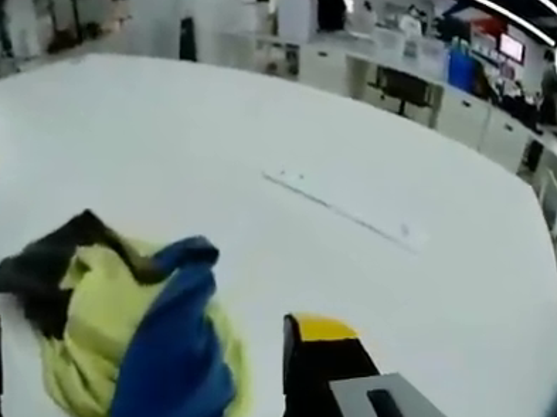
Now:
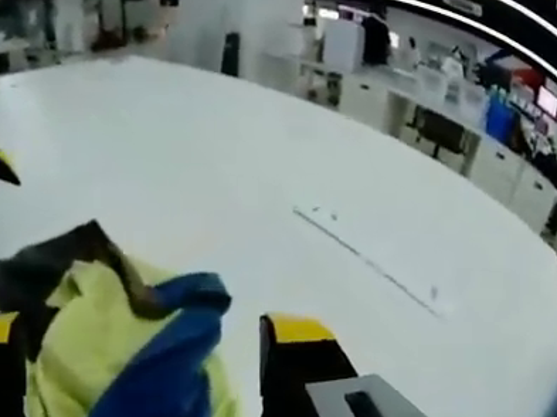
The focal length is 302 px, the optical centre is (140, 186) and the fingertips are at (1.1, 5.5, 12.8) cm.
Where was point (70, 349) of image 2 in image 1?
[94, 316]
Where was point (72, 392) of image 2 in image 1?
[104, 352]
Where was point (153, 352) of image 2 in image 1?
[163, 304]
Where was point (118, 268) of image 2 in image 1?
[116, 248]
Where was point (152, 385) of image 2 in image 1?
[167, 330]
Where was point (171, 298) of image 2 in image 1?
[167, 262]
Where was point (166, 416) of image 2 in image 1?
[184, 355]
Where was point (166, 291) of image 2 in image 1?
[162, 257]
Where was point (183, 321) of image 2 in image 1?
[180, 278]
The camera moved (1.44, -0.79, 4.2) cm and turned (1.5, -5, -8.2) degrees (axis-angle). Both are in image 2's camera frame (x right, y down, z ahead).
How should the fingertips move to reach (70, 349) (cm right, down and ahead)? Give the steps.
In image 1: (94, 316)
Lens distortion: too large to triangulate
Depth ≈ 17.8 cm
Right of the camera ≈ -4.8 cm
Down from the camera ≈ 11.0 cm
Offset = (right, down, depth) - fingertips = (-4.8, 11.0, 17.8) - (1.1, 5.5, 12.8) = (-5.9, 5.5, 5.0) cm
Would the fingertips close on that exact spot? no
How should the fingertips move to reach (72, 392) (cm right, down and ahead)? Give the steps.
In image 1: (104, 352)
Lens distortion: too large to triangulate
Depth ≈ 15.7 cm
Right of the camera ≈ -4.3 cm
Down from the camera ≈ 13.2 cm
Offset = (right, down, depth) - fingertips = (-4.3, 13.2, 15.7) - (1.1, 5.5, 12.8) = (-5.4, 7.7, 2.9) cm
Would the fingertips close on that exact spot? no
